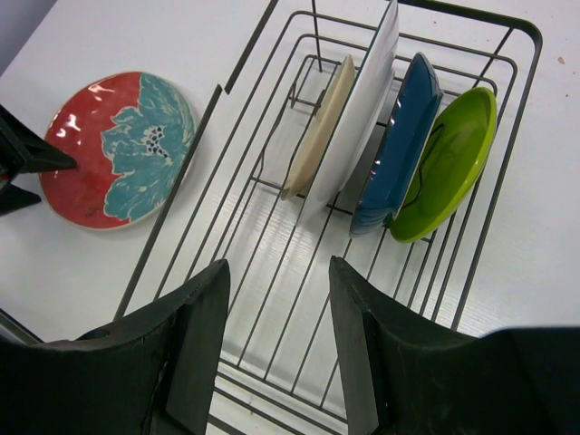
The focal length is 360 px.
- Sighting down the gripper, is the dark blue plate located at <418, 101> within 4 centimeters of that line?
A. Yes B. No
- B. No
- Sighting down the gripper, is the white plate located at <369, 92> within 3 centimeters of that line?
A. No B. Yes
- A. No
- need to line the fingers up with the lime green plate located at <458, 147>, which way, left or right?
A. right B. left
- A. right
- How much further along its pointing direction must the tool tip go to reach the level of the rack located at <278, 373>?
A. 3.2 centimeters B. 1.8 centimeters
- A. 3.2 centimeters
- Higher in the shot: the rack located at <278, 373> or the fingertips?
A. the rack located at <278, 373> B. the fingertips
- B. the fingertips
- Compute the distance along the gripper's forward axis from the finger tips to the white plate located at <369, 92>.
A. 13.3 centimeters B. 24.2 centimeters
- A. 13.3 centimeters
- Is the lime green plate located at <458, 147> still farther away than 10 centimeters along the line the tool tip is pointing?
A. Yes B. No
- A. Yes
